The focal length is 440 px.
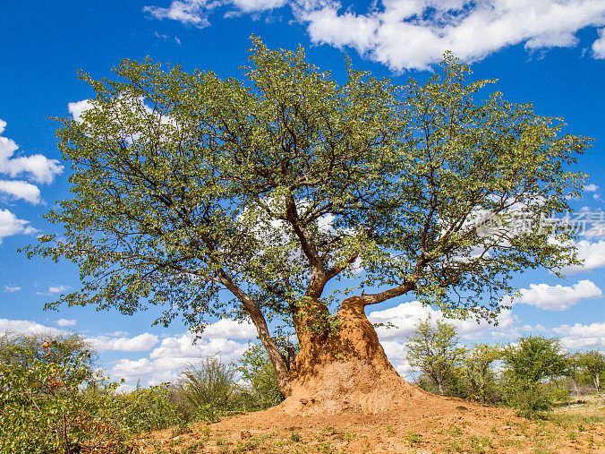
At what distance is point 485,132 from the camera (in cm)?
1423

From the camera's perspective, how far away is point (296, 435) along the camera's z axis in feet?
33.2

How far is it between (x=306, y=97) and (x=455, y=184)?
5.36 m

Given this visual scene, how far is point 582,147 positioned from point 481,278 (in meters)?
5.23

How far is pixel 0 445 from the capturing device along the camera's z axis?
8147 mm

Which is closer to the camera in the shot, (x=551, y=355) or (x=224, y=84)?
(x=224, y=84)

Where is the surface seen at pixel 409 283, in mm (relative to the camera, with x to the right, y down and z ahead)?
(3539, 1859, 14469)

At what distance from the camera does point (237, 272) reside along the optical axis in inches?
586

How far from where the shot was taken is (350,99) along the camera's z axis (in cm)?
1478

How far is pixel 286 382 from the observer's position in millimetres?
14112

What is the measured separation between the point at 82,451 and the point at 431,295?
9424mm

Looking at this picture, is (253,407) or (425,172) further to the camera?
(253,407)

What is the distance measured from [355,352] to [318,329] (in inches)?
55.8

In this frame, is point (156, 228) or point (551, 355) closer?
point (156, 228)

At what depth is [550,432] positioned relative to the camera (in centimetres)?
1021

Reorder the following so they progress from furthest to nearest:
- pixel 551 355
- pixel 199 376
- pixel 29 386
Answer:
pixel 551 355, pixel 199 376, pixel 29 386

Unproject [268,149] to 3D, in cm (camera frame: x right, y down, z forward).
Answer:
(-111, -249, 1421)

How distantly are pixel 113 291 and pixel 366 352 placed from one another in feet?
26.9

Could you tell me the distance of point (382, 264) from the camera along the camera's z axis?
13550 mm

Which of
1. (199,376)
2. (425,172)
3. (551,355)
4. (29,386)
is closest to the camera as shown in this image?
(29,386)

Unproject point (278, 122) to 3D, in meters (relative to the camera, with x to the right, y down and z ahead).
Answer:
(-0.76, -3.37, 14.15)

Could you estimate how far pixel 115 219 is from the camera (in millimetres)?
13801

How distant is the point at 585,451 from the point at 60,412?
10.3m
